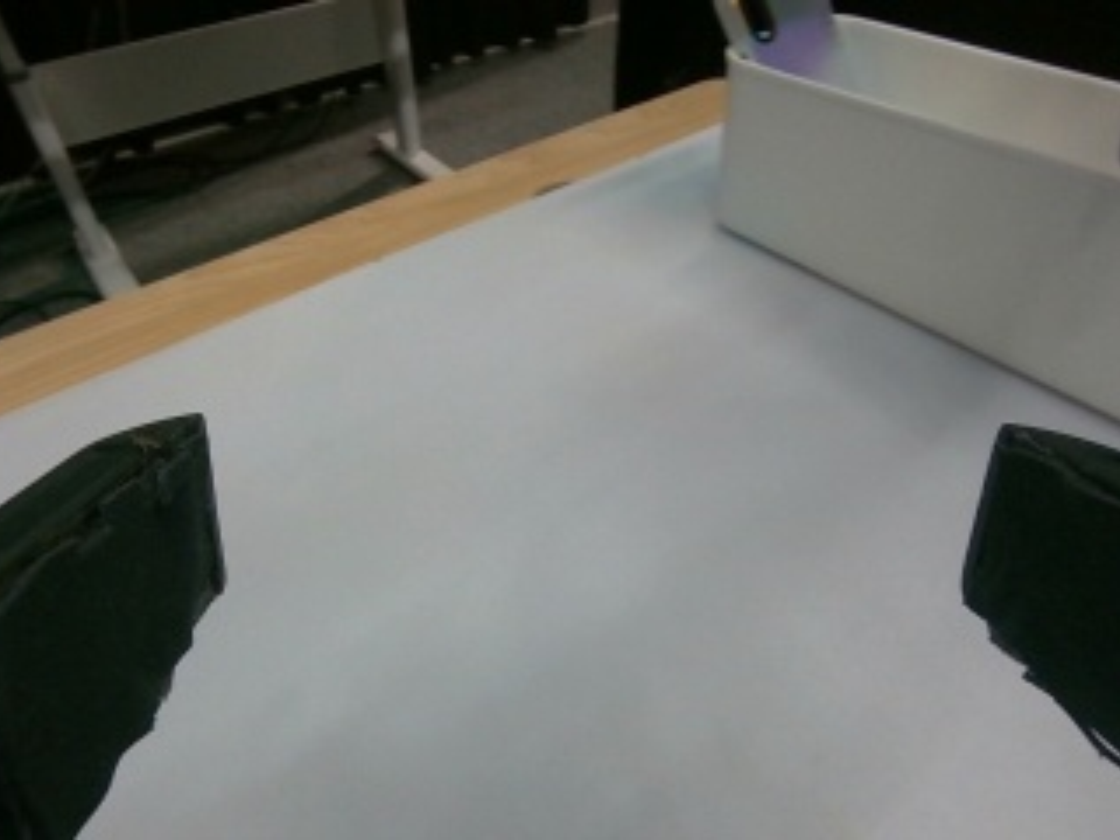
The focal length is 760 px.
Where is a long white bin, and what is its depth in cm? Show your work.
Location: (925, 176)
Endpoints: (956, 341), (1081, 79)
Size in the image = √((1081 - 956)² + (341 - 79)²) = 290 px
True size ≈ 12.9 cm
Depth = focal length · true size / size in the image = 760 · 12.9 / 290 = 33.8 cm
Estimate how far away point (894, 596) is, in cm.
25.8
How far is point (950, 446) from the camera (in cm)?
30.7
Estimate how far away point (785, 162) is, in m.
0.371
